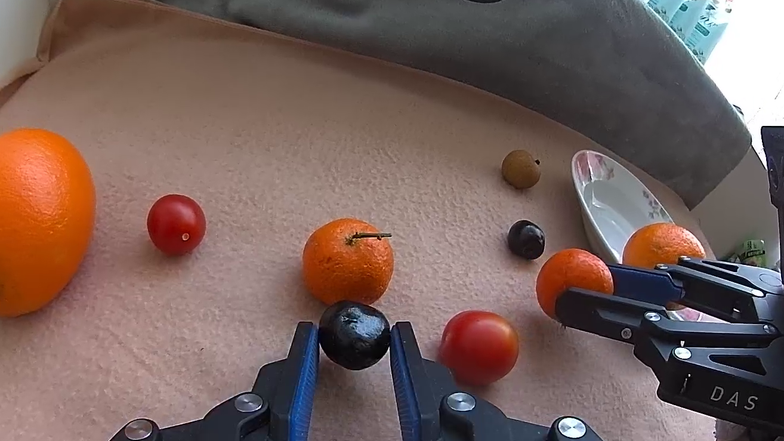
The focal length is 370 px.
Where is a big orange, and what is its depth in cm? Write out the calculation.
Position in the image: (346, 263)
Endpoints: (302, 261), (393, 260)
Span in the image = √((393 - 302)² + (261 - 260)²) = 91 px
Physical span ≈ 3.5 cm
Distance from the camera = focal length · physical span / span in the image = 370 · 3.5 / 91 = 14.2 cm
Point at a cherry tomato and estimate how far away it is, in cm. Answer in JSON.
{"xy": [479, 341], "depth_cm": 12.9}
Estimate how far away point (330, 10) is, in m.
0.25
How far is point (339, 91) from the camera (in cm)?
25.0
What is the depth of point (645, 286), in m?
0.15
